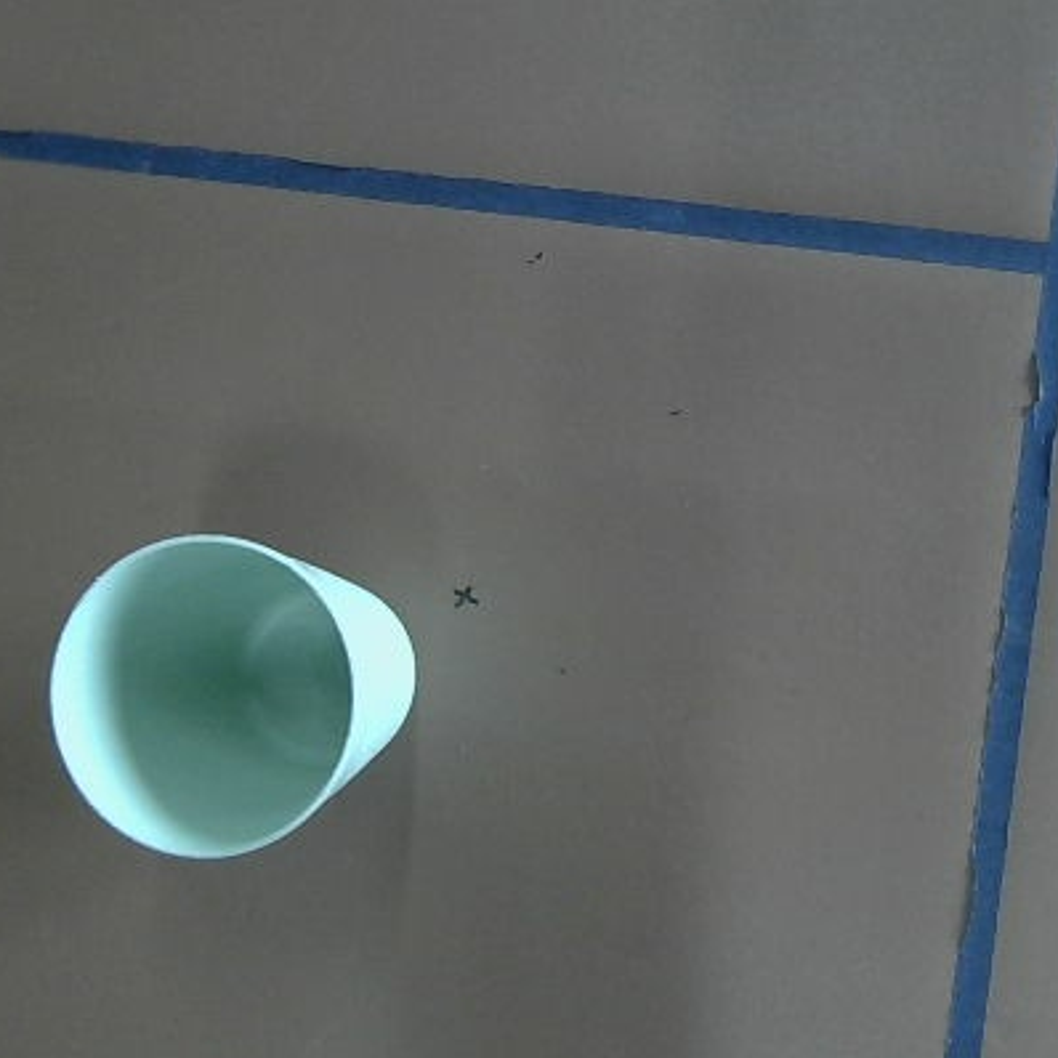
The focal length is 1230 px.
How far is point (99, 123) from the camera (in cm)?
38.9
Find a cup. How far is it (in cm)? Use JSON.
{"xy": [229, 681], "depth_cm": 36.8}
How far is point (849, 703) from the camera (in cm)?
36.5
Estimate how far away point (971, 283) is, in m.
0.369
